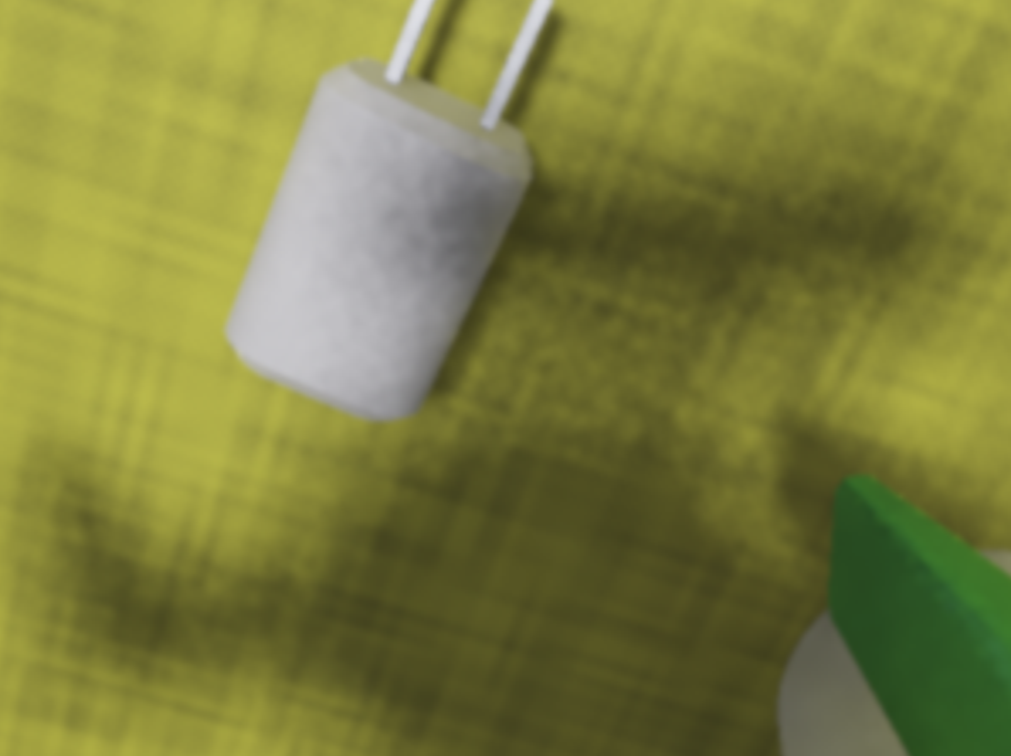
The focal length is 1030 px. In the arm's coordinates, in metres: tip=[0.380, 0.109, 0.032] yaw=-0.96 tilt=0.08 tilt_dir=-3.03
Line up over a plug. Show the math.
Plug: at (381, 228)
Spot straight below the gripper: (384, 361)
Offset right in the picture ≈ 0.005 m
Offset up in the picture ≈ 0.027 m
Picture right, in the arm's axes = (cos(yaw), sin(yaw)) = (cos(-0.96), sin(-0.96)) = (0.574, -0.819)
Picture up, in the arm's axes = (-sin(yaw), cos(yaw)) = (0.819, 0.574)
Move = offset right × picture right + offset up × picture up = 0.005 × (0.574, -0.819) + 0.027 × (0.819, 0.574) = (0.025, 0.011) m
Target = tip + move = (0.380, 0.109) + (0.025, 0.011) = (0.405, 0.120) m
Length of the move = √(0.025² + 0.011²) = 0.027 m
Lined up already (within 0.02 m)? 0.027 ≥ 0.02, so no
